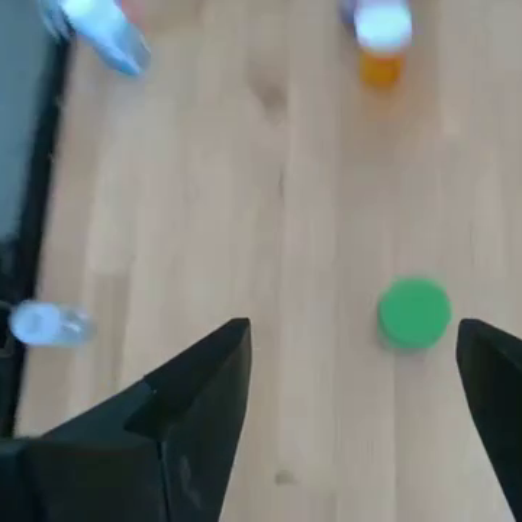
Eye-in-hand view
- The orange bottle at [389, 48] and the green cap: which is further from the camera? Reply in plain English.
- The farther one is the orange bottle.
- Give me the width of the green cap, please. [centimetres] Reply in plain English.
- Around 4.5 centimetres, I'd say.
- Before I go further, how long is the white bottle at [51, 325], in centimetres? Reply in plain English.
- Somewhere around 6.6 centimetres.
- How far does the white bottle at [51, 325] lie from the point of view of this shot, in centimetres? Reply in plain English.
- The white bottle at [51, 325] sits about 36.6 centimetres away.
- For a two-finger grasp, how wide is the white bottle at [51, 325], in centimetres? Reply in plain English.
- My estimate is 3.2 centimetres.
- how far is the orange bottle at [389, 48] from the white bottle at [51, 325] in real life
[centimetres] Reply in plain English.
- That's roughly 35.1 centimetres.
